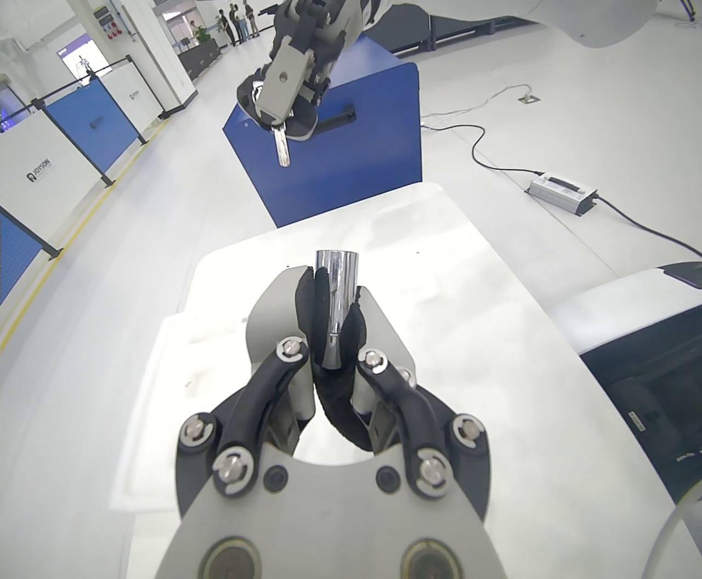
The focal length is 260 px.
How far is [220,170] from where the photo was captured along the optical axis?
8.473ft

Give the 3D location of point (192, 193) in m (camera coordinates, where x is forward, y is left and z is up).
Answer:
(2.463, 1.374, 0.968)

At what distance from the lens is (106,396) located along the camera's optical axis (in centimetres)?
124.1

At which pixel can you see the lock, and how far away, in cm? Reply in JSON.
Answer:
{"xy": [338, 274], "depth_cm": 11.2}

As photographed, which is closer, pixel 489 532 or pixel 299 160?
pixel 489 532

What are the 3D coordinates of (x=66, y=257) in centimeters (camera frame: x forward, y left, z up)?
(246.7, 270.5, 37.3)

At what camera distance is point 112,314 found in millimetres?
1651

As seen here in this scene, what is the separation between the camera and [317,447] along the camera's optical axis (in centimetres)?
32.0

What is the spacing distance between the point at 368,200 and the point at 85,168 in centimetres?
436.3

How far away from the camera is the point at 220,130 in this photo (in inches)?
135.21

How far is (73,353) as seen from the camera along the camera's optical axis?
1.52 m

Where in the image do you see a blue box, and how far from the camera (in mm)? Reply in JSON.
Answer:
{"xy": [352, 164], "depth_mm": 601}

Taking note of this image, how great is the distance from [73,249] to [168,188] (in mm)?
1157

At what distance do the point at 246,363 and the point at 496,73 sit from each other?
342.2 cm

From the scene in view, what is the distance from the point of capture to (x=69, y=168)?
9.557 ft

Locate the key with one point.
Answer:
[283, 147]

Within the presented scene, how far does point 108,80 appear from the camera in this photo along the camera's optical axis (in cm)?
370.1

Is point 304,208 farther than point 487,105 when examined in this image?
No

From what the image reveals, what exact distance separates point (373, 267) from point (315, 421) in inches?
10.70

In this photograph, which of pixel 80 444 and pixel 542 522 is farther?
pixel 80 444
